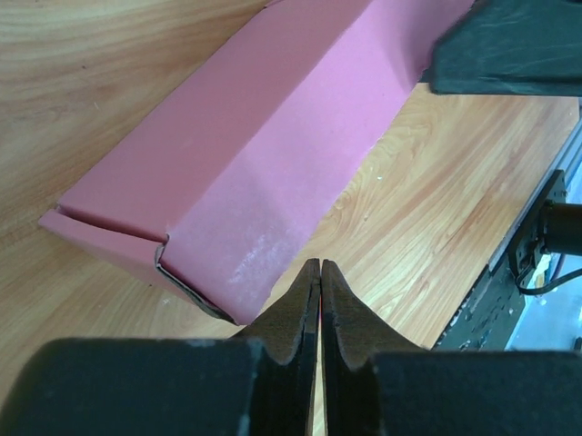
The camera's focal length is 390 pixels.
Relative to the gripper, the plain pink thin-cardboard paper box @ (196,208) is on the left.
